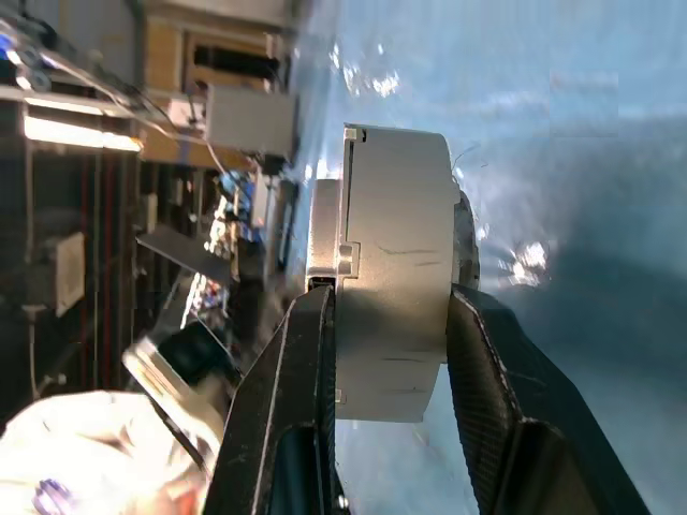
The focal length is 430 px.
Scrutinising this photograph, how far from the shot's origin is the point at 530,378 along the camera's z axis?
0.214ft

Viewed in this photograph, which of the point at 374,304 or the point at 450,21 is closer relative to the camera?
the point at 374,304

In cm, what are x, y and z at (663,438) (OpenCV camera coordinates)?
(8.2, 4.4, 10.6)

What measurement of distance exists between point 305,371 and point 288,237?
68.4 cm

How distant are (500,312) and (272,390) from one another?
44mm

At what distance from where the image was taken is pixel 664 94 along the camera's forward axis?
0.369 feet

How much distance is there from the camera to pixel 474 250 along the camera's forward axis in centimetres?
10.6

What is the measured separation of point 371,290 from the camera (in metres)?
0.091

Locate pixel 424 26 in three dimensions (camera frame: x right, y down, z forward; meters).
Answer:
(0.056, -0.153, 0.272)

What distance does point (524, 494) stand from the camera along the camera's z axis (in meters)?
0.064

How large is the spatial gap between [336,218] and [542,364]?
0.184 ft

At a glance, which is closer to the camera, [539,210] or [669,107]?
[669,107]

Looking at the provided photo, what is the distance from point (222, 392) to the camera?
23.7 cm

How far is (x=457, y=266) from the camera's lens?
0.095m

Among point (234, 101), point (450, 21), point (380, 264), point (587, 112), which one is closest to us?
point (380, 264)

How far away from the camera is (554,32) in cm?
15.5

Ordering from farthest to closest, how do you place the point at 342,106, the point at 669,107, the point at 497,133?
the point at 342,106
the point at 497,133
the point at 669,107

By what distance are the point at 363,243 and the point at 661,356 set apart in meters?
0.084

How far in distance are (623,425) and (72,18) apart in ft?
3.009

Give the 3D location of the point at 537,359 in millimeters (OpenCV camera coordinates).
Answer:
(32, 16, 68)

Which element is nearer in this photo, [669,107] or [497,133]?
[669,107]

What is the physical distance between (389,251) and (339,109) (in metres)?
0.427

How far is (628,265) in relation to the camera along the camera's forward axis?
11.9cm
